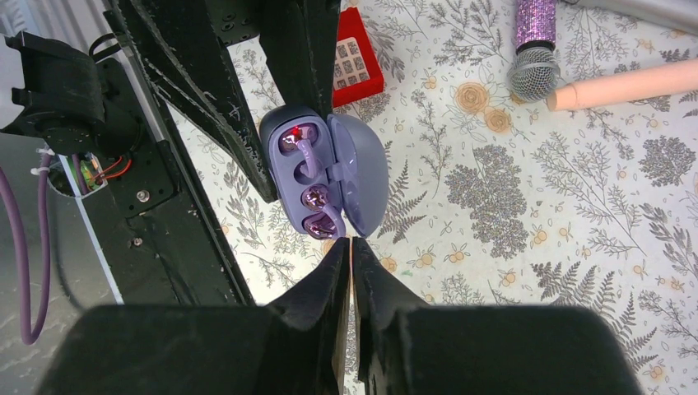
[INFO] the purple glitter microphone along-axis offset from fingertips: 26.3 centimetres.
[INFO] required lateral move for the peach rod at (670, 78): Right.
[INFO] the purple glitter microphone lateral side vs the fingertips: Right.
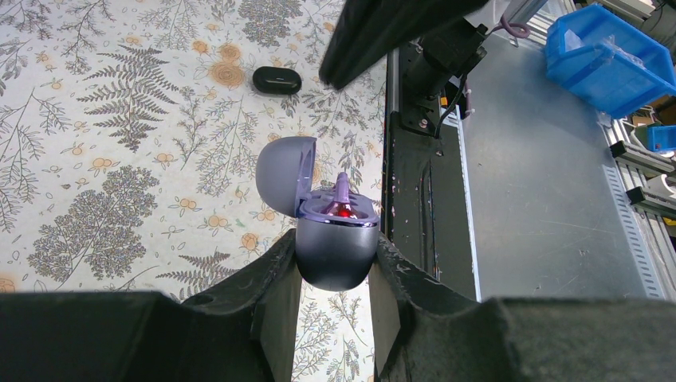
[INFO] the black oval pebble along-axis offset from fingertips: 32.9 centimetres.
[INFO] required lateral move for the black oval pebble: Left.
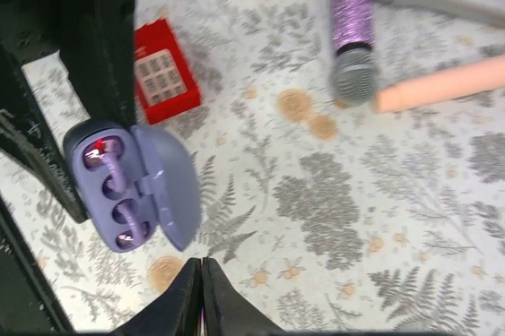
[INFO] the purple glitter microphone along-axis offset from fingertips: 28.5 centimetres.
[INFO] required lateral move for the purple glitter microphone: Right.
